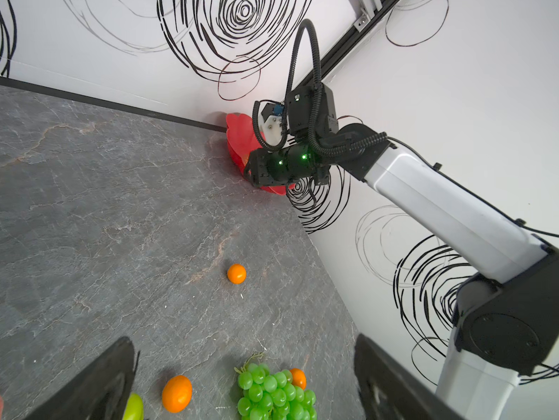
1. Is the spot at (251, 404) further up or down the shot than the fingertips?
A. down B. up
A.
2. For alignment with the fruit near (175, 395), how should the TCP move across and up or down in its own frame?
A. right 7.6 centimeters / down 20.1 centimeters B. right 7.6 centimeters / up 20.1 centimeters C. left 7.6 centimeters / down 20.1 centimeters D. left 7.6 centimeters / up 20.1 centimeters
C.
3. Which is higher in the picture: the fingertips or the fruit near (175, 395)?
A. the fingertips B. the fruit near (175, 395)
A.
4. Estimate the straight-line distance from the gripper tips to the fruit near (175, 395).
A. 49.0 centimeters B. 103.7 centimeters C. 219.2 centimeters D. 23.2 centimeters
D.
